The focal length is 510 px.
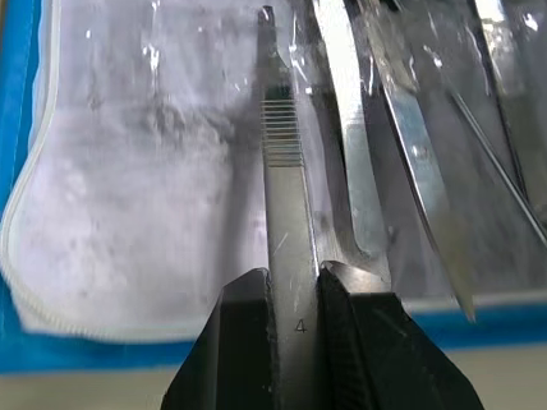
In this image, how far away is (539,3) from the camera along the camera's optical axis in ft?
0.546

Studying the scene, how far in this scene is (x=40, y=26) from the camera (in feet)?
0.474

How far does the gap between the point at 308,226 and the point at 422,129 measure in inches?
2.36

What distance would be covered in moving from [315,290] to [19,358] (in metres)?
0.066

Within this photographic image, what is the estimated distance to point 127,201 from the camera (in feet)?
0.396

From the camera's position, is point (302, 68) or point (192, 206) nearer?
point (192, 206)

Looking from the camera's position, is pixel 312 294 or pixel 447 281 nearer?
pixel 312 294

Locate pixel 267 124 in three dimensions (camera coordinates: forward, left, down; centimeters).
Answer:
(13.2, 0.2, -2.1)

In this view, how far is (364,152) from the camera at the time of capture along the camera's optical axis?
0.465 feet

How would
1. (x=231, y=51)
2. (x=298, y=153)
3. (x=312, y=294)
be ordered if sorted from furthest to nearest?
(x=231, y=51) > (x=298, y=153) > (x=312, y=294)

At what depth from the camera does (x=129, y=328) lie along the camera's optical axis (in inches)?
4.28

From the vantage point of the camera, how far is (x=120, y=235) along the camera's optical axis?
11.7cm

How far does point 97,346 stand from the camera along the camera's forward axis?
0.359ft

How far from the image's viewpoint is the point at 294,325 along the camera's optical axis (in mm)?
89

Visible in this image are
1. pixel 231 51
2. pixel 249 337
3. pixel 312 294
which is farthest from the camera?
pixel 231 51

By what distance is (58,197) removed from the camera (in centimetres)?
11.9

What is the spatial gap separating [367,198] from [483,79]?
0.055m

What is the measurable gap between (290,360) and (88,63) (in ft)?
0.330

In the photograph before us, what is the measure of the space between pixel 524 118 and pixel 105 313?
12.8 centimetres

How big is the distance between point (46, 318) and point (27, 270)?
1.2 centimetres

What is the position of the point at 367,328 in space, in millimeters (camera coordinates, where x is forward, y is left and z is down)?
(73, -14, 18)

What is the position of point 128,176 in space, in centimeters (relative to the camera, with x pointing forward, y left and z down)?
(12.4, 3.6, -0.7)
